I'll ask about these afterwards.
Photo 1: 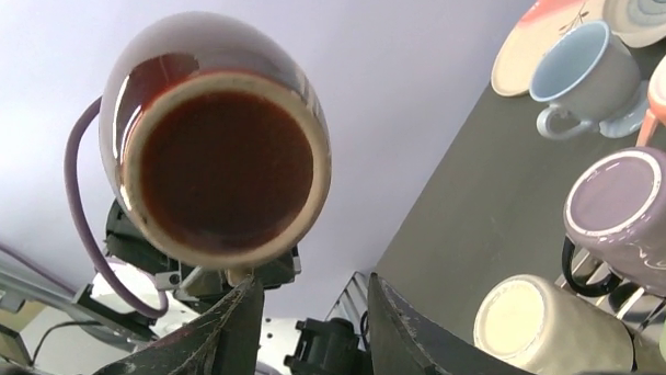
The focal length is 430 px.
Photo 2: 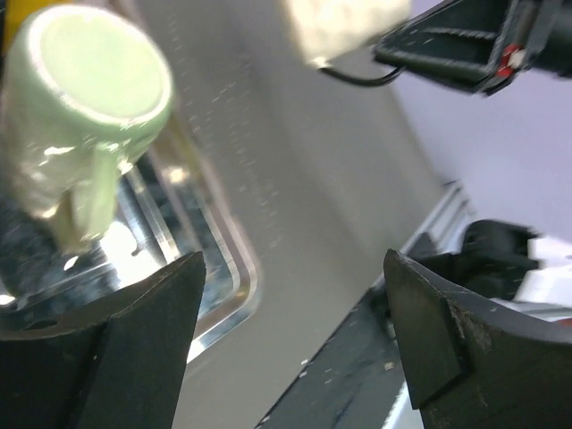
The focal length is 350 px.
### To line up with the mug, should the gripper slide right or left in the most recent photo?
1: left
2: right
1

